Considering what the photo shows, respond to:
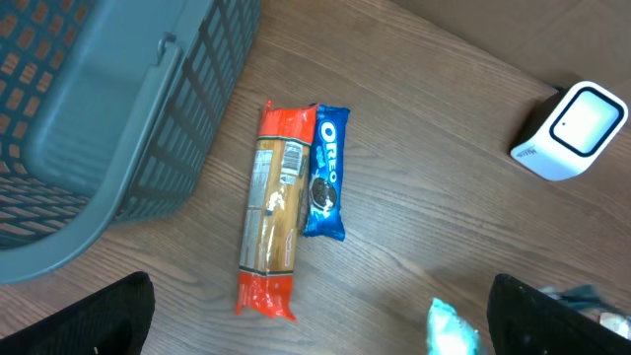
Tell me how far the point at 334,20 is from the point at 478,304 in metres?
0.498

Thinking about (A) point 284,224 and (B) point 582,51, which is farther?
(B) point 582,51

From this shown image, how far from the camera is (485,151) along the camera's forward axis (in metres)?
0.511

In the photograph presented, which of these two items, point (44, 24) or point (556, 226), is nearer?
point (44, 24)

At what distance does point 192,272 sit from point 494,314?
0.436m

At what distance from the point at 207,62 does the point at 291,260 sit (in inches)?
10.60

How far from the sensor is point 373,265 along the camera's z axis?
1.542 ft

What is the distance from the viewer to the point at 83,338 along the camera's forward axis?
6.4cm

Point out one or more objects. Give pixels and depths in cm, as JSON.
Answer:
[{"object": "grey plastic basket", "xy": [208, 129], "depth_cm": 39.3}, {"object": "blue Oreo packet", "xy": [325, 184], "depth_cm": 44.4}, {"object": "small white scanner", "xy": [572, 130], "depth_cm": 44.9}, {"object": "long orange cracker pack", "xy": [271, 211], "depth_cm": 41.8}]

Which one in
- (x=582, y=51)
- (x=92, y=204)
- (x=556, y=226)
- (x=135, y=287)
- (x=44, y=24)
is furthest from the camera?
(x=556, y=226)

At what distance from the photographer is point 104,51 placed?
0.474 meters

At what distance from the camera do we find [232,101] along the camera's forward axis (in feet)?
1.614

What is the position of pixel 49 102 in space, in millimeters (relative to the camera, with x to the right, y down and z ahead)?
(-375, -107, 445)

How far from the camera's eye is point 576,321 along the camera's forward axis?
0.064 meters

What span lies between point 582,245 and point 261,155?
0.516m

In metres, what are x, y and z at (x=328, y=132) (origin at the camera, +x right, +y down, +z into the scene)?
(0.016, -0.065, 0.455)

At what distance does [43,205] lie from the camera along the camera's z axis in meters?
0.320

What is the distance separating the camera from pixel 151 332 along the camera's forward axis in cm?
8.7
